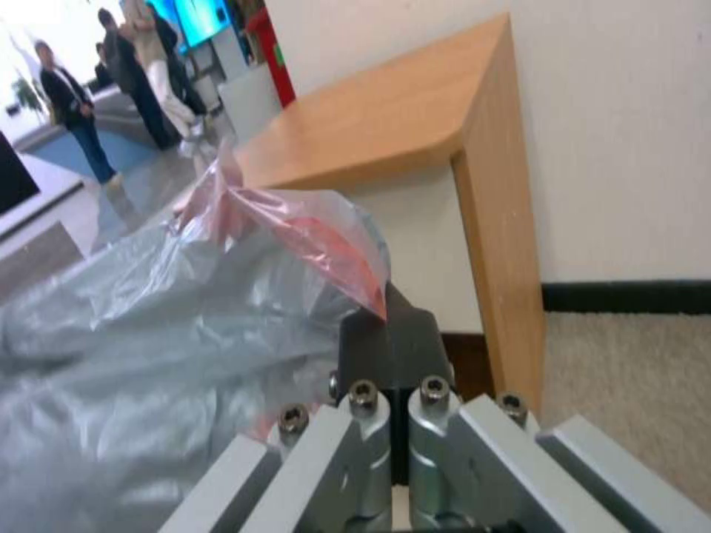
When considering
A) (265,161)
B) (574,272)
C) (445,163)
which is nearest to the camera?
(445,163)

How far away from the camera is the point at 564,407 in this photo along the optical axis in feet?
1.951

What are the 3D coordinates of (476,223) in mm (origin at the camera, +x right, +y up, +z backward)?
(111, 30, -332)

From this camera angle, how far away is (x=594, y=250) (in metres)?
0.677

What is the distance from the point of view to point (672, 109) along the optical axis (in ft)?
1.744

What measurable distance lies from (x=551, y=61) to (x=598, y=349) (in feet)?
1.260

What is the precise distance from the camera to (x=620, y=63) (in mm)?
529

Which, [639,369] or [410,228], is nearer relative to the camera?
[410,228]

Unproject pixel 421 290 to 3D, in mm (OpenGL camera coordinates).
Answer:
(72, -20, -400)

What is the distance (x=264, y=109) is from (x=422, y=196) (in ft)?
2.894

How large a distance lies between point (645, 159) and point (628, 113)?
68mm

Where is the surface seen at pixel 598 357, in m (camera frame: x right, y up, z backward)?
(0.427, -0.122, -0.631)

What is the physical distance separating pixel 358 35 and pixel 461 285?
1.472ft

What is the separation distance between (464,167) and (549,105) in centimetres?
38.3

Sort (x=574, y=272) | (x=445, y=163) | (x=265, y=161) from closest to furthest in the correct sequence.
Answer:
(x=445, y=163)
(x=265, y=161)
(x=574, y=272)

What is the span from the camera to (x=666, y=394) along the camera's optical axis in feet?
1.805

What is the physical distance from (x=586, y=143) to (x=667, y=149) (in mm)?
111

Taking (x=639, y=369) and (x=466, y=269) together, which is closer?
(x=466, y=269)

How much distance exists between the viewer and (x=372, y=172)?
0.336 meters

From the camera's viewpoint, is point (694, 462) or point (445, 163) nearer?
point (445, 163)

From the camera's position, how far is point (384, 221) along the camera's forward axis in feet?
1.221

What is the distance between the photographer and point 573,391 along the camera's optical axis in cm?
60.7

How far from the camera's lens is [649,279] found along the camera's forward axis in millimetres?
661
